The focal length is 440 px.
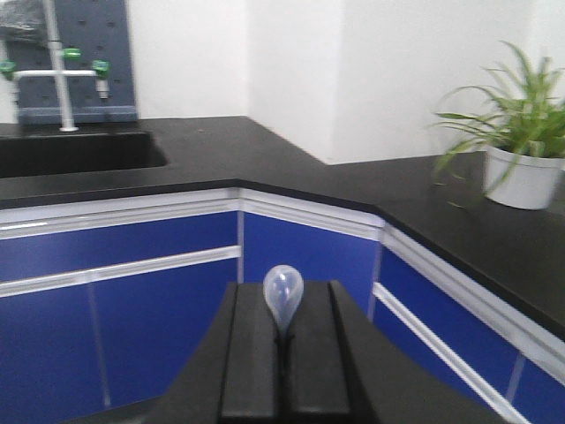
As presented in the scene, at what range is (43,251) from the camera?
1.004 m

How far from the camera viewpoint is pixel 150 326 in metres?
1.181

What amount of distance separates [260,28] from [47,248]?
105.1cm

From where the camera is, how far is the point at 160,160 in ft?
4.266

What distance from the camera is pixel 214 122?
5.596ft

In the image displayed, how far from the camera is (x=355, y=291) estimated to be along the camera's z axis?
109.9 centimetres

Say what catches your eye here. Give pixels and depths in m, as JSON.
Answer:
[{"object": "pipette", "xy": [282, 296], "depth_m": 0.105}]

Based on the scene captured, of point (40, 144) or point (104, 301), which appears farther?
point (40, 144)

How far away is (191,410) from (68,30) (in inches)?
65.80

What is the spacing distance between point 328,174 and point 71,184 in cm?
63.7

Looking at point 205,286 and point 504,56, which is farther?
point 504,56

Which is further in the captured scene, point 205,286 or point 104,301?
point 205,286

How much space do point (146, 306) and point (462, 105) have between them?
111.3cm

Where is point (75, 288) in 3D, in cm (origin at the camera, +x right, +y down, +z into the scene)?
(-50.2, 21.9, 106.2)

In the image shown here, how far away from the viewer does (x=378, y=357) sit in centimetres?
8.1

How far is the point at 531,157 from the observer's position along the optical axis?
93.7 cm

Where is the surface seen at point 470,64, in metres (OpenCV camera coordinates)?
(0.573, -0.406, 1.331)

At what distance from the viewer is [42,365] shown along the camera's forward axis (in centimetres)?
109.4
